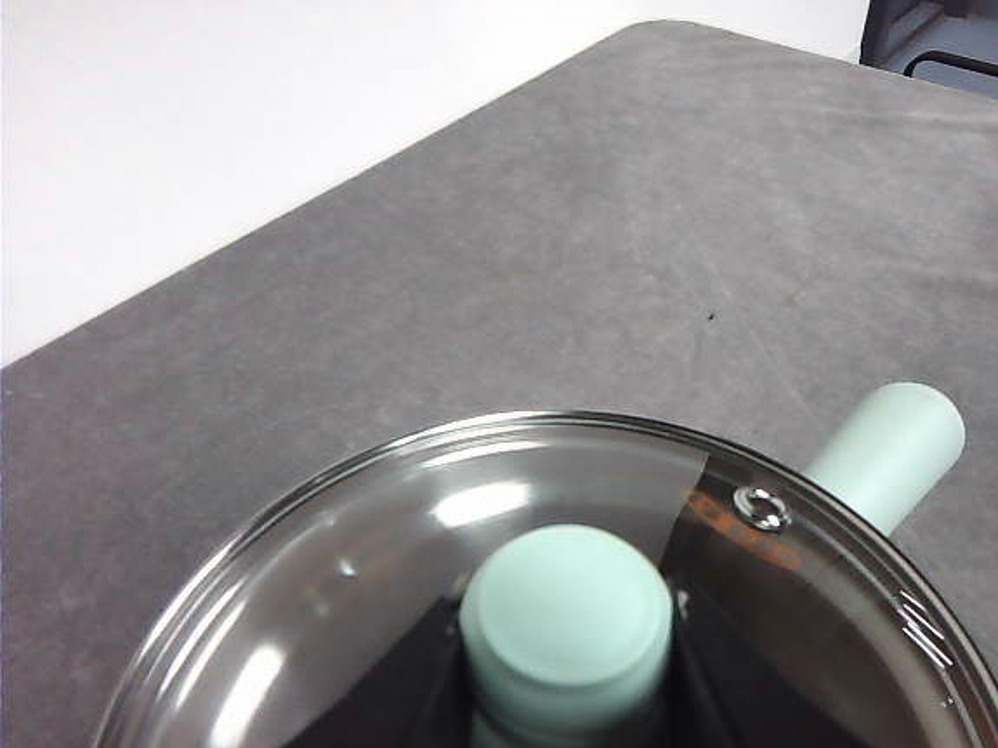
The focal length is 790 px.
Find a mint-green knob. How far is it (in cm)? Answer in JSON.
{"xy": [564, 620], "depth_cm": 11.0}
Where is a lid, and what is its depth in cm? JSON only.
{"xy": [315, 590], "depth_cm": 17.3}
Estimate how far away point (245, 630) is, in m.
0.163
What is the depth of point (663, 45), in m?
0.718
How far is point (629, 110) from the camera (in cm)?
63.1
